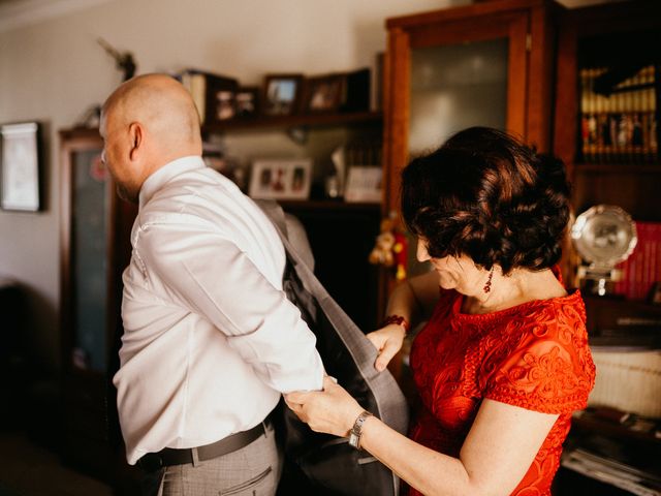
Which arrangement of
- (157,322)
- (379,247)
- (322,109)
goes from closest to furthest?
(157,322), (379,247), (322,109)

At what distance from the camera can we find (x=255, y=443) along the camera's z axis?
4.81ft

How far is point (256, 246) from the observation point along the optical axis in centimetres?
141

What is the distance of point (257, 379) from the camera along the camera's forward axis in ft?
4.63

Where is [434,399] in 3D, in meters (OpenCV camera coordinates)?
(0.23, 0.34, 1.29)

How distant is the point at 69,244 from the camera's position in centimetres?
386

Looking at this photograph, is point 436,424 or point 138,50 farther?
point 138,50

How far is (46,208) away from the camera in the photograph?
4887mm

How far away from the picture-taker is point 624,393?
2.04m

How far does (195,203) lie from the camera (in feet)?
4.18

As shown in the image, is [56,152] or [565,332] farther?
[56,152]

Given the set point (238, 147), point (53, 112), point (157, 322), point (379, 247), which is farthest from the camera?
point (53, 112)

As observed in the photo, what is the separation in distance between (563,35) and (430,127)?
580 mm

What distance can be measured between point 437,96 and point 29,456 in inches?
144

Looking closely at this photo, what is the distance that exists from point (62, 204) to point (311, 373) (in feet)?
10.7

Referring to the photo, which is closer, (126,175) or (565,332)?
(565,332)

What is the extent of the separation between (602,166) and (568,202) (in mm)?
891

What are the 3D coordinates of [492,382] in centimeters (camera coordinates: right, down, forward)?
(32, 26, 112)

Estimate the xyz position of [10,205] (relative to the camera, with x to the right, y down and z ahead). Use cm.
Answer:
(-288, -39, 517)

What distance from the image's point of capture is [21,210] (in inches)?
198

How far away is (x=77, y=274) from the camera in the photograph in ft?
12.7

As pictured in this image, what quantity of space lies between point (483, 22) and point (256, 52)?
167 centimetres

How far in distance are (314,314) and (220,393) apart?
0.29m
